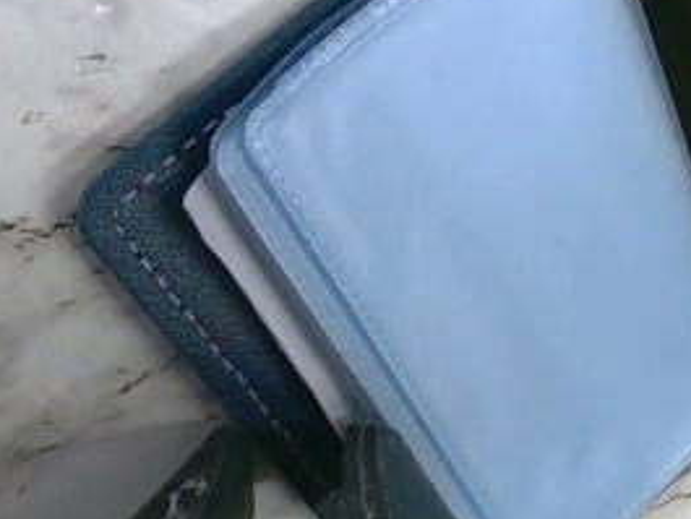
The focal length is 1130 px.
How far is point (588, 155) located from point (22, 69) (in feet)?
0.236

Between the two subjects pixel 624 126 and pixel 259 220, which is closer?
pixel 259 220

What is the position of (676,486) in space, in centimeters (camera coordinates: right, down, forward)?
(5.8, 4.0, 19.6)

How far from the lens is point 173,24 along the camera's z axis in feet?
0.417

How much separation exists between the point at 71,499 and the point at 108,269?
0.032 m

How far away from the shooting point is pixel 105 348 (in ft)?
0.450

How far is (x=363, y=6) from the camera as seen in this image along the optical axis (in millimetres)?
128

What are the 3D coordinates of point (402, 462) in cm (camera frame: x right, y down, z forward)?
(0.6, 2.3, 12.6)

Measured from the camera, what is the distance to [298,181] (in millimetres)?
128

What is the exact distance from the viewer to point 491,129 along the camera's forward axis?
14.0cm

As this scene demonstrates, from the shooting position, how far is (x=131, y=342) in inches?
5.45

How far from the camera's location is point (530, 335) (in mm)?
152

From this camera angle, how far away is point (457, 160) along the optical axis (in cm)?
13.9

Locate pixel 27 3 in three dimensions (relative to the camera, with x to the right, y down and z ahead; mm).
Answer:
(-33, -27, 119)

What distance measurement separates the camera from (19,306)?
130 millimetres

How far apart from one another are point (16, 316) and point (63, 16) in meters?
0.035

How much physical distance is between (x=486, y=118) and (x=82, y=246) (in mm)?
51

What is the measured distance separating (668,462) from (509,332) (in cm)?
4.3

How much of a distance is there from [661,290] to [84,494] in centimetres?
8.5
